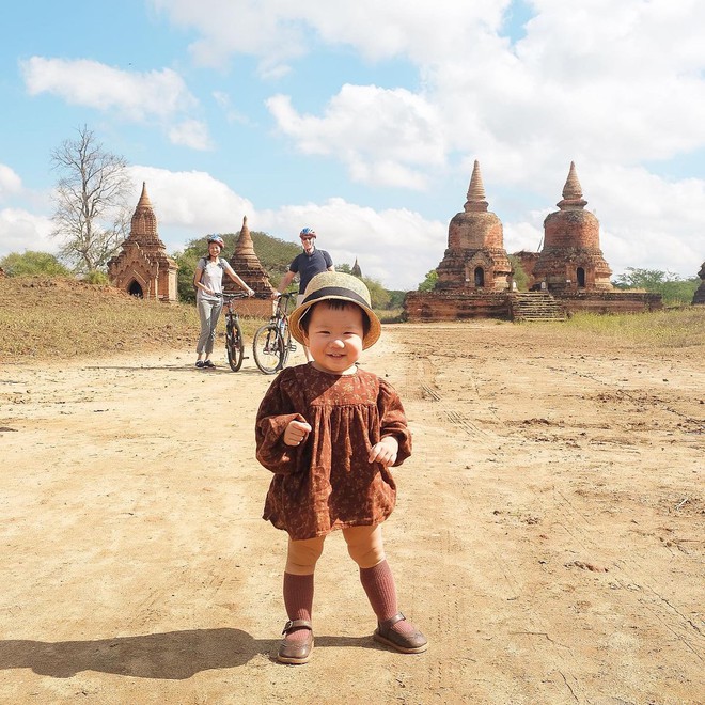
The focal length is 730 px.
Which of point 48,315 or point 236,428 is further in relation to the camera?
point 48,315

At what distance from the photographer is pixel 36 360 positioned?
1115 cm

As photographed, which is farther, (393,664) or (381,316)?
(381,316)

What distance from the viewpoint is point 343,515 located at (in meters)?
2.50

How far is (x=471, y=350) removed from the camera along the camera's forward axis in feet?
51.0

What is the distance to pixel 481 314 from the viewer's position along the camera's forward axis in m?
35.5

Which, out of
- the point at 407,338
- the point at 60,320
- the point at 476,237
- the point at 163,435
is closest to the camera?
the point at 163,435

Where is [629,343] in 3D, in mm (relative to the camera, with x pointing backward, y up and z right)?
(-17031, 212, 6487)

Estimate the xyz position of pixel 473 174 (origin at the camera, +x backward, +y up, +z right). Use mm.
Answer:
(-42969, 10500, 7158)

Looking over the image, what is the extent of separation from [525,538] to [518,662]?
1.17 m

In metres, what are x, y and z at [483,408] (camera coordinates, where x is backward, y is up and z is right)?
(-7.21, -0.56, 1.30)

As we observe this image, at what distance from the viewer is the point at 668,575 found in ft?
9.78

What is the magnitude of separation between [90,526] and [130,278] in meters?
37.5

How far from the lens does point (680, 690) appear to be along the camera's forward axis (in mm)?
2154

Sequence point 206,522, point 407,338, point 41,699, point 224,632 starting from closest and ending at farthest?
point 41,699 < point 224,632 < point 206,522 < point 407,338

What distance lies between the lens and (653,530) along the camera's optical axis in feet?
11.6

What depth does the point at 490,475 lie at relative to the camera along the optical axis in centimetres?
457

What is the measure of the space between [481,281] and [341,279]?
39133 millimetres

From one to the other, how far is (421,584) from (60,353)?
10375mm

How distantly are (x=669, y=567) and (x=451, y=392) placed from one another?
5.37 meters

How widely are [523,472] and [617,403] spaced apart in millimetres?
3267

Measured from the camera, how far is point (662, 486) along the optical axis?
427 centimetres

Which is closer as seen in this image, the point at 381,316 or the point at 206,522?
the point at 206,522
